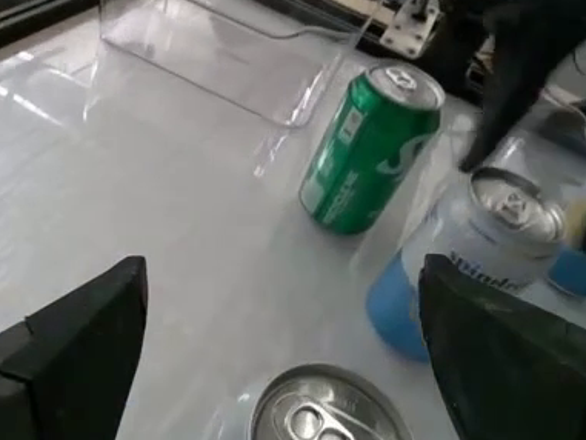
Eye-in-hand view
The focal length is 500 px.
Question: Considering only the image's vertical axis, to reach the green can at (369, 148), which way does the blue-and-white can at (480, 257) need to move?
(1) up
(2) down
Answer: 1

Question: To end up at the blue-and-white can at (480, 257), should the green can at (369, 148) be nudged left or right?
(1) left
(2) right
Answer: 2

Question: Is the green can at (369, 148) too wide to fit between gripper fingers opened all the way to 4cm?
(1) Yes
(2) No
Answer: 1

